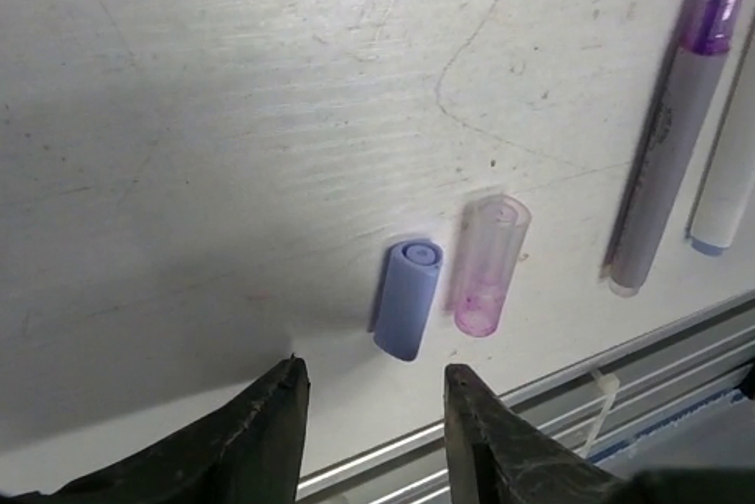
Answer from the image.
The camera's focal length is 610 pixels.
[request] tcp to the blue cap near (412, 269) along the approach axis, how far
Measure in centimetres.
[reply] Something like 1.4 centimetres.
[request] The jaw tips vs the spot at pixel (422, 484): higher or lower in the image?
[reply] In the image, the jaw tips appear higher than the spot at pixel (422, 484).
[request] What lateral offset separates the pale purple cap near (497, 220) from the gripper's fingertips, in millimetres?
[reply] Looks like 29 millimetres right.
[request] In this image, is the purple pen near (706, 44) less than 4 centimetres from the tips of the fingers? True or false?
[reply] false
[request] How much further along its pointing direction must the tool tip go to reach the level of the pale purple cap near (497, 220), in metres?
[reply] Approx. 0.024 metres.
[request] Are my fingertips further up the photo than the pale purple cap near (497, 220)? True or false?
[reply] False.
